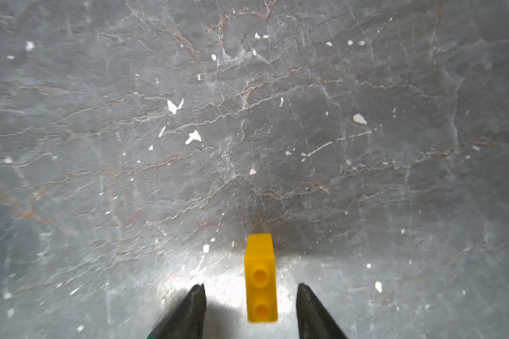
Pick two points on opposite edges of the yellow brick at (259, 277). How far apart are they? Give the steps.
Actual size: about 1.5 cm
Opposite edges: (245, 278), (275, 277)
Size in the image = sqrt((275 - 245)^2 + (278 - 277)^2) = 30 px
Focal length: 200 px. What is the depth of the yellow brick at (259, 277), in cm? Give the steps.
Depth = focal length * actual size / size in the image = 200 * 1.5 / 30 = 10.0 cm
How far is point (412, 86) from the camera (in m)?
0.129
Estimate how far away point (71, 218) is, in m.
0.143
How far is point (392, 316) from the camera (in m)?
0.135
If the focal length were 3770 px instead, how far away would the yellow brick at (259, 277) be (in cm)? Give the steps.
Depth = focal length * actual size / size in the image = 3770 * 1.5 / 30 = 188.5 cm
